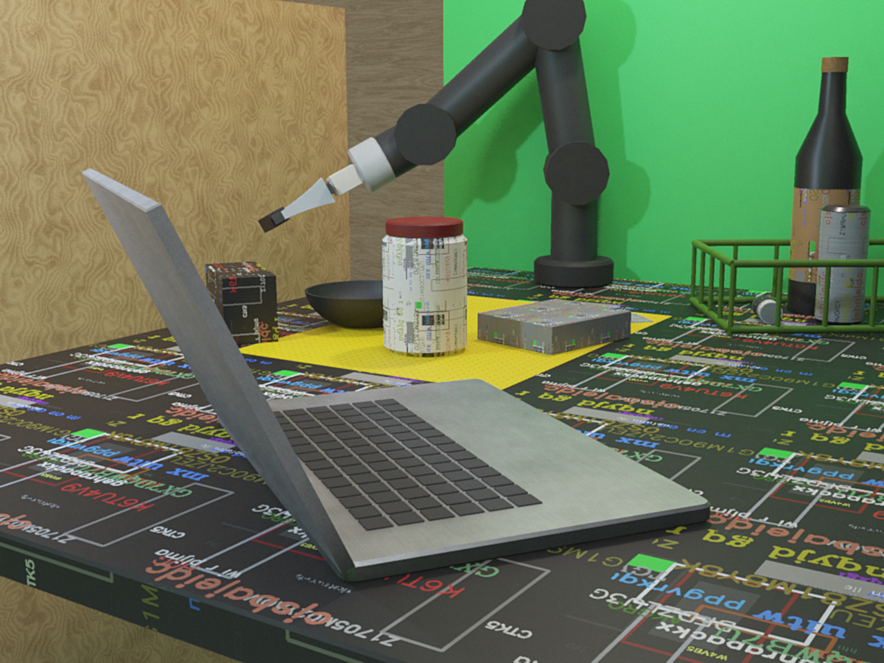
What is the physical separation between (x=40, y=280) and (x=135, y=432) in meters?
0.594

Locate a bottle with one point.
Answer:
(822, 180)

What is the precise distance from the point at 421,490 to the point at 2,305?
0.834 metres

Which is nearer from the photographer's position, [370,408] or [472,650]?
[472,650]

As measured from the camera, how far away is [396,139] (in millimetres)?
1537

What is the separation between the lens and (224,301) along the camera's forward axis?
115.0 centimetres

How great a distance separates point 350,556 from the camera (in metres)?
0.572

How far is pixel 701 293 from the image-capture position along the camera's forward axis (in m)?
1.337

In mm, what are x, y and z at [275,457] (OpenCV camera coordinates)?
(-85, 64, 563)

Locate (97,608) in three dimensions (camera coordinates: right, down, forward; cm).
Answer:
(-19.1, 15.4, 61.1)

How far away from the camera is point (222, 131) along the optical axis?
160.1 centimetres

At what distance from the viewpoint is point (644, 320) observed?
128.5 centimetres

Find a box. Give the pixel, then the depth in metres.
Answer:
[554, 325], 1.104 metres

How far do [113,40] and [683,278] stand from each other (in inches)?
32.82

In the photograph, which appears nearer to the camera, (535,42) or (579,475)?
(579,475)

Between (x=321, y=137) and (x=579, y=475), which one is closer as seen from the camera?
(x=579, y=475)

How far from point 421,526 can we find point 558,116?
974mm

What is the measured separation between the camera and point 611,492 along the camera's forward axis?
0.678 metres

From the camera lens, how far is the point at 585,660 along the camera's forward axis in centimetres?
49.6
